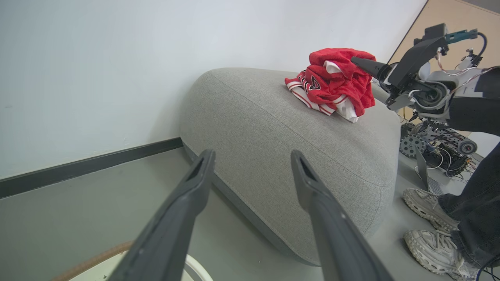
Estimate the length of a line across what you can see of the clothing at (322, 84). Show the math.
True size ≈ 19.9 cm
Endpoints: (285, 84), (370, 85)
Size in pixels = √((370 - 285)² + (85 - 84)²) = 85 px
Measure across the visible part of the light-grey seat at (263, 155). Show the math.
True size ≈ 54.6 cm
Endpoints: (178, 128), (393, 198)
Size in pixels = √((393 - 178)² + (198 - 128)²) = 226 px
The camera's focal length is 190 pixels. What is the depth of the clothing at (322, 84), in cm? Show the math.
Depth = focal length · true size / size in pixels = 190 · 19.9 / 85 = 44.5 cm
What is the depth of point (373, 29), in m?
1.19
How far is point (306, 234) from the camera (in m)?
0.38
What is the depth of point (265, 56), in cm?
71.5
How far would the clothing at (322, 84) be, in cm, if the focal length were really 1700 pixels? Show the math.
Depth = focal length · true size / size in pixels = 1700 · 19.9 / 85 = 398.0 cm
